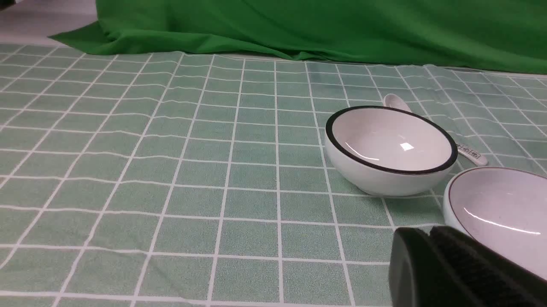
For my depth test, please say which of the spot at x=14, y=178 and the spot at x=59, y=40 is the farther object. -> The spot at x=59, y=40.
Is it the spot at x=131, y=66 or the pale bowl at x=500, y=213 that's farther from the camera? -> The spot at x=131, y=66.
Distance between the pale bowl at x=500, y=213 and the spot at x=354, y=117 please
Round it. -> 15cm.
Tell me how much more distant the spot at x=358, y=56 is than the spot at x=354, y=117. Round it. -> 24cm.
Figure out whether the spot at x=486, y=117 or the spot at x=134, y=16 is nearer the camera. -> The spot at x=486, y=117.
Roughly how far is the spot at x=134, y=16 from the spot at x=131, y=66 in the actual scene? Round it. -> 10cm.
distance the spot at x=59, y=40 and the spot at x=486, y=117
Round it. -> 63cm.
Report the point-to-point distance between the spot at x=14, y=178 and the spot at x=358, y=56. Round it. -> 49cm.
